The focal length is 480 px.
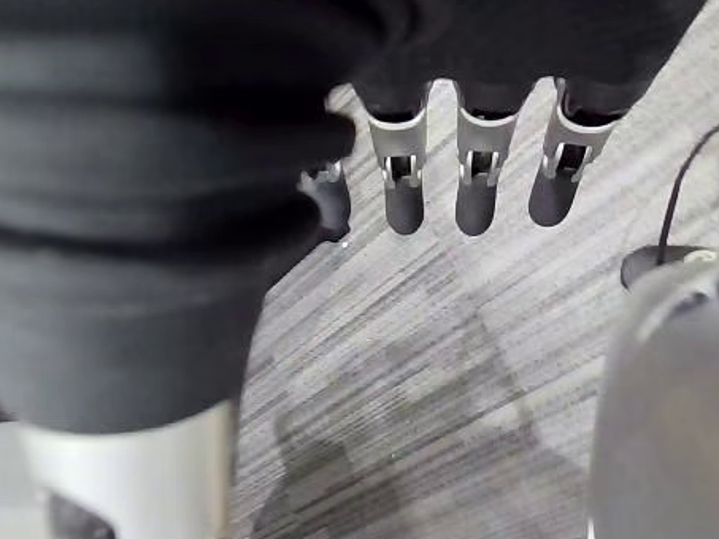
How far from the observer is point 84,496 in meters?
0.065

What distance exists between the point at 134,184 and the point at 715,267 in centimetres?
17.6

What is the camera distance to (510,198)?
0.643m

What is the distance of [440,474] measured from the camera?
2.206ft

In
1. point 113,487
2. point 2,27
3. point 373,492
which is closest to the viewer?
point 2,27

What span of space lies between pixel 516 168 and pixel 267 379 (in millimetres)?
535

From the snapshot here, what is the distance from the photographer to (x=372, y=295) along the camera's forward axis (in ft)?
2.450

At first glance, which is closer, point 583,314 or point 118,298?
point 118,298

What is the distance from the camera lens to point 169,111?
1.86 inches

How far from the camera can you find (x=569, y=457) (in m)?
0.593

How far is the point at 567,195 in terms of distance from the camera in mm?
164

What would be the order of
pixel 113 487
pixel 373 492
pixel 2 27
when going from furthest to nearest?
pixel 373 492
pixel 113 487
pixel 2 27

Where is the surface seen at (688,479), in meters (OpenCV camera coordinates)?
(0.083, 0.053, 0.113)

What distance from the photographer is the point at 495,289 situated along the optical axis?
2.115 ft

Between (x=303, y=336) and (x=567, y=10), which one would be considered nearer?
(x=567, y=10)

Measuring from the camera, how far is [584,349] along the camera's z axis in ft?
1.932

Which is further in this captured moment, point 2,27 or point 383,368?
point 383,368

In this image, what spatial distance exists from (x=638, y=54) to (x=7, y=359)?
4.44 inches

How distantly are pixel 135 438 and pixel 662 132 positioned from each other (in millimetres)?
642

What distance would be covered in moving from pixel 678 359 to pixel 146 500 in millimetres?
141

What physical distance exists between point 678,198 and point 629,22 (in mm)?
555

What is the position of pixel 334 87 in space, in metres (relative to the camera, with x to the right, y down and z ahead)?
(-0.003, -0.023, 0.062)

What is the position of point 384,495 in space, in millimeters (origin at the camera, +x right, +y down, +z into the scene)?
(39, 347, 711)
